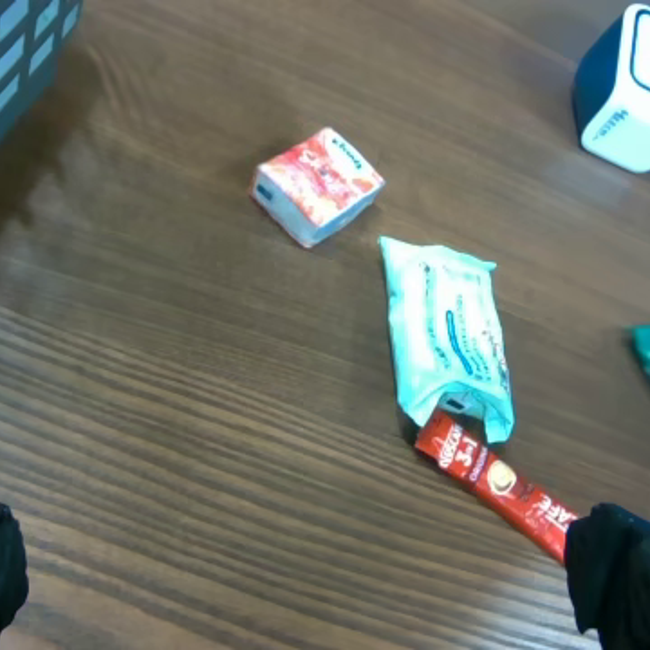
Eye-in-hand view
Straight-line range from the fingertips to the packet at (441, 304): 25.8 cm.
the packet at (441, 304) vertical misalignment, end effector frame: Down by 6.4 cm.
